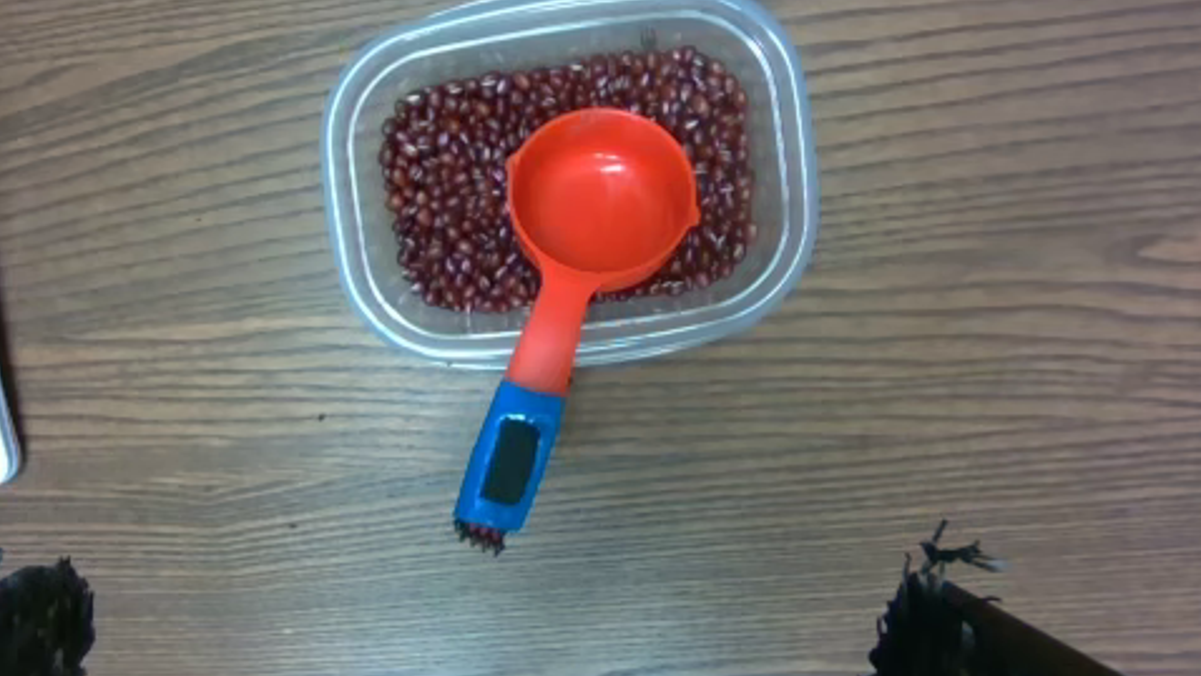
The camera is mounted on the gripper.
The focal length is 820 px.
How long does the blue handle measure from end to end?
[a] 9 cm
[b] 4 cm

b

